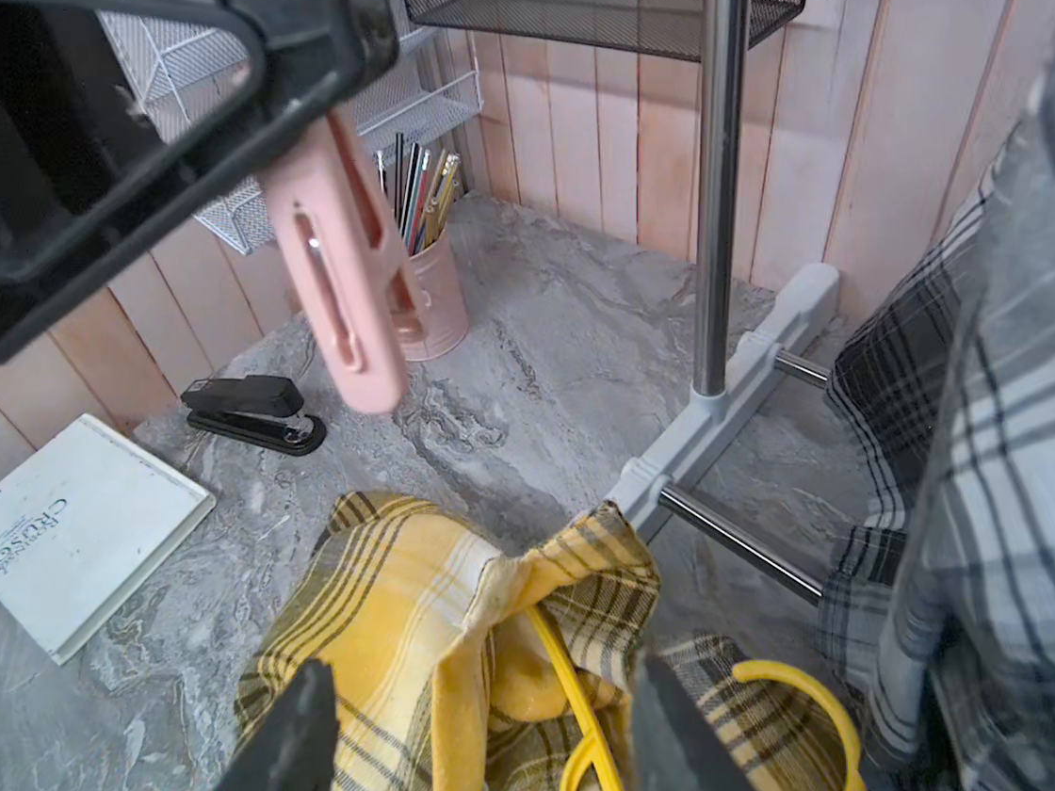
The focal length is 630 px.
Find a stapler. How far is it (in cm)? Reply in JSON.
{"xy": [253, 411], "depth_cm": 59.5}
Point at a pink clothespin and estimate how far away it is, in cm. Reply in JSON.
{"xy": [345, 277], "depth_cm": 10.7}
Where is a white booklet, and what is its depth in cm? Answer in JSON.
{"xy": [77, 529], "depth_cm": 55.3}
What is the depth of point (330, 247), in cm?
10.5
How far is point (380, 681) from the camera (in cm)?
28.6
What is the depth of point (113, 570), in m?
0.515
